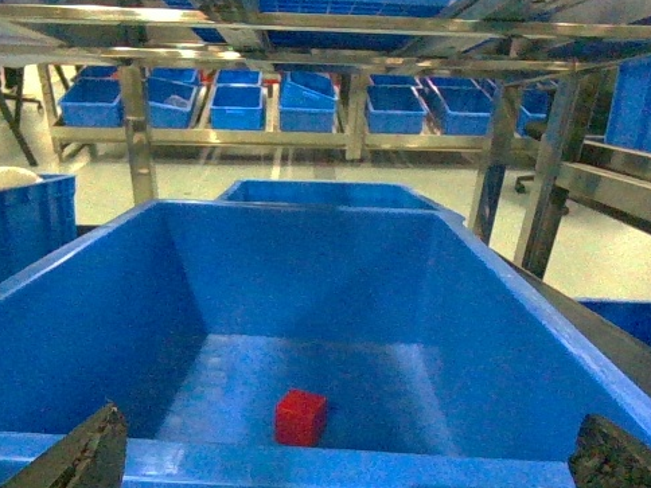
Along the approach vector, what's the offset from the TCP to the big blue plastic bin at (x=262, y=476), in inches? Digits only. 2.0
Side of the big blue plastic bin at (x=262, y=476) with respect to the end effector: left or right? left
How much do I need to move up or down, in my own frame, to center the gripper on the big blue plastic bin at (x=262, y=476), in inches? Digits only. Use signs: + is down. 2.8
